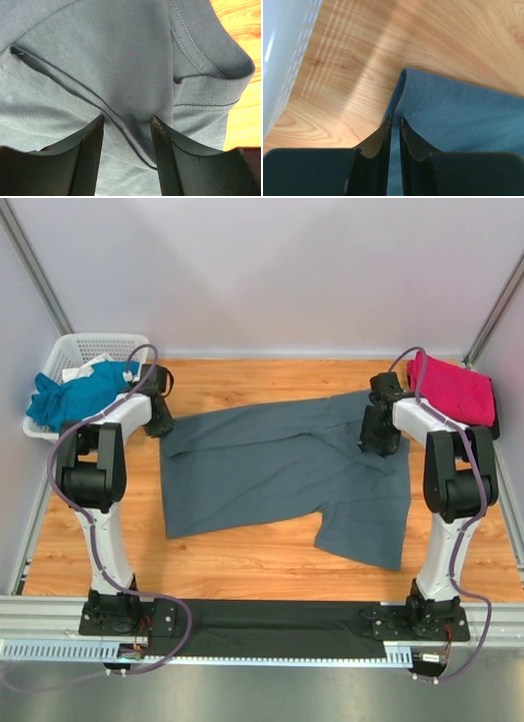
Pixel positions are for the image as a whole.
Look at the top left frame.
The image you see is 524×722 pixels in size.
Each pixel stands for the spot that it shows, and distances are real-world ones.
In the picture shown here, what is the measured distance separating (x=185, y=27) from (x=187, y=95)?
0.056m

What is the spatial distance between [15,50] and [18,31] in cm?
1.5

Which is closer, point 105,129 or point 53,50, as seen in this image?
point 53,50

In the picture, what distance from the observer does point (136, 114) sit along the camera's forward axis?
14.9 cm

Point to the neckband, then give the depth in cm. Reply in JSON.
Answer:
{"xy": [212, 61], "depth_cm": 12.5}

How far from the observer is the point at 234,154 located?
37 millimetres

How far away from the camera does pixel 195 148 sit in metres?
0.071

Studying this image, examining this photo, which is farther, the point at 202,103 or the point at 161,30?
the point at 202,103

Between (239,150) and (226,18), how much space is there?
4.32 inches

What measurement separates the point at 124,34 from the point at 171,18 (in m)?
0.035

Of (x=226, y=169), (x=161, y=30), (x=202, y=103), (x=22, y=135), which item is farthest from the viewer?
(x=22, y=135)

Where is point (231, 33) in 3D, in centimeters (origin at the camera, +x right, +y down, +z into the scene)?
(7.6, -4.7, 11.5)

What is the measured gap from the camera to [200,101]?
5.45 inches

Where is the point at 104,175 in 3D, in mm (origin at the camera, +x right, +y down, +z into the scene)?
(-29, 96, 193)

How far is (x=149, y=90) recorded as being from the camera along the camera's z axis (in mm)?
136

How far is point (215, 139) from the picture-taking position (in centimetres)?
16.1

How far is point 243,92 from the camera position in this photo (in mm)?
137

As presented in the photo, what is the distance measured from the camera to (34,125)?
0.146 meters
